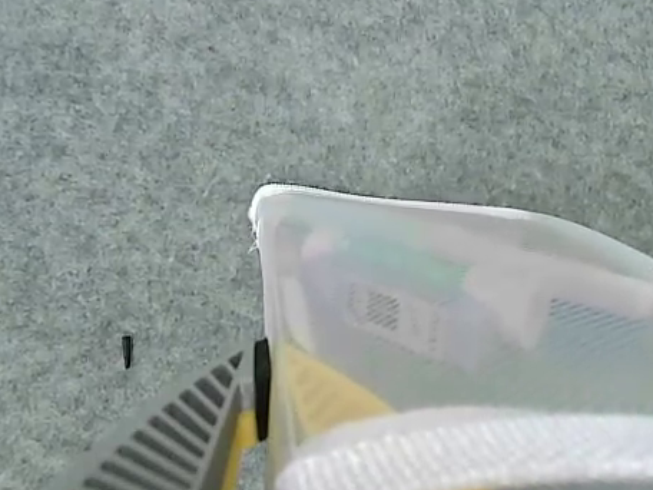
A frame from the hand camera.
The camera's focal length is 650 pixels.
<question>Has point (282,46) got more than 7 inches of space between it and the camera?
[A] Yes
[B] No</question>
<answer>[A] Yes</answer>
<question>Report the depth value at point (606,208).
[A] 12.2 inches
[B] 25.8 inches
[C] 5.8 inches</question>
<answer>[A] 12.2 inches</answer>
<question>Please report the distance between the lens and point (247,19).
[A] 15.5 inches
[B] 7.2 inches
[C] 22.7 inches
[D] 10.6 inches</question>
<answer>[D] 10.6 inches</answer>
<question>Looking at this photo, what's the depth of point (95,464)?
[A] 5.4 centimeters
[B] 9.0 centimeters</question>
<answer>[B] 9.0 centimeters</answer>
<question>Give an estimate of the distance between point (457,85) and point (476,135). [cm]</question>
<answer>2.4 centimeters</answer>
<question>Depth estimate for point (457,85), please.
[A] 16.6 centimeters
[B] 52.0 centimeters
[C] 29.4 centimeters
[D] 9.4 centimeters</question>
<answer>[C] 29.4 centimeters</answer>
